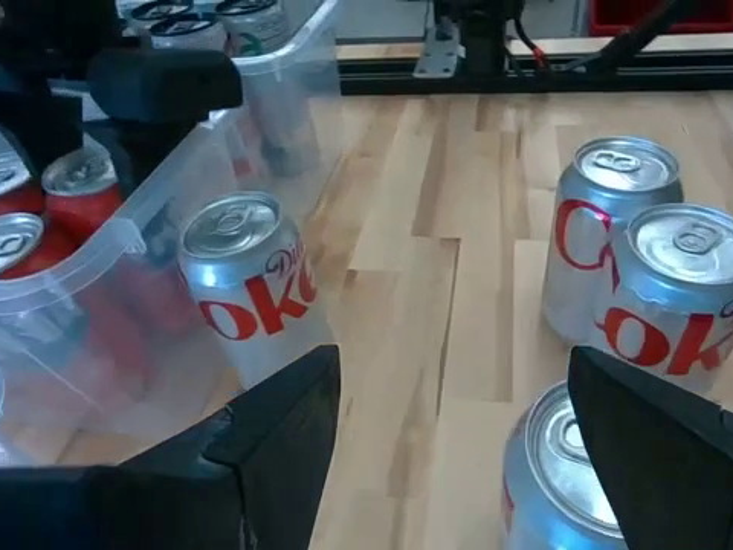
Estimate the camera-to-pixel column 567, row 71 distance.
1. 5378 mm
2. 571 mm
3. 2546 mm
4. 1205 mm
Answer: 2.
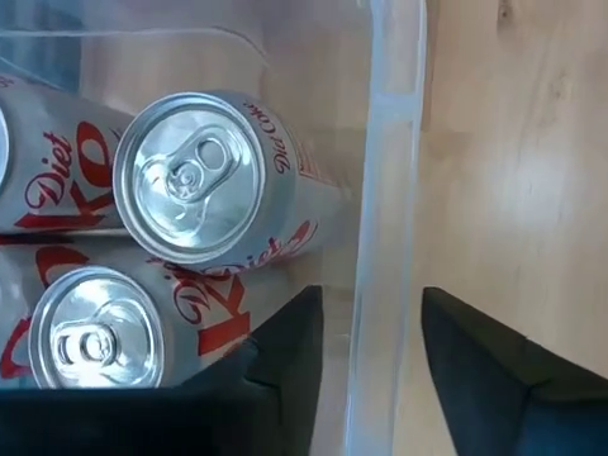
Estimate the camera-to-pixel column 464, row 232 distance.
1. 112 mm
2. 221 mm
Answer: 2.
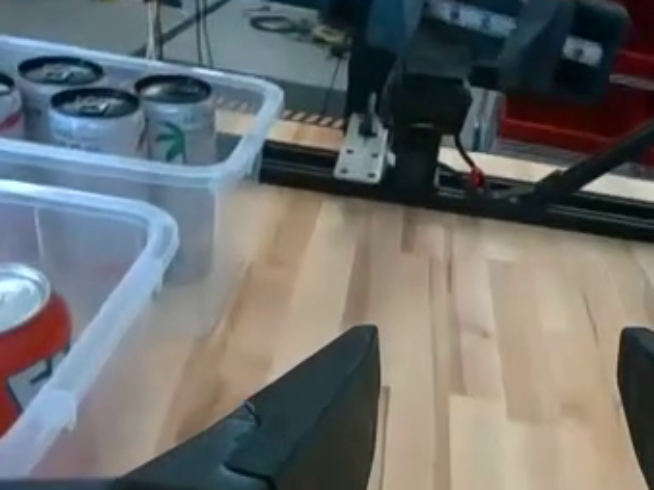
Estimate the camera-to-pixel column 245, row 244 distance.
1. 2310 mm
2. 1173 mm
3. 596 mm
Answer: 3.
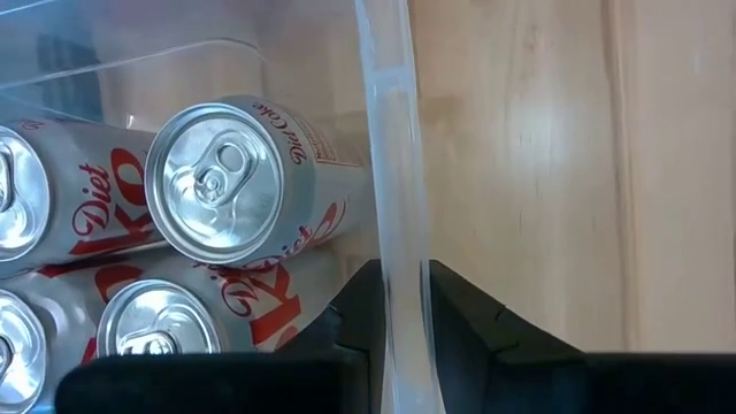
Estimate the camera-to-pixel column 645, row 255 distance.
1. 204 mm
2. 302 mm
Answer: 1.
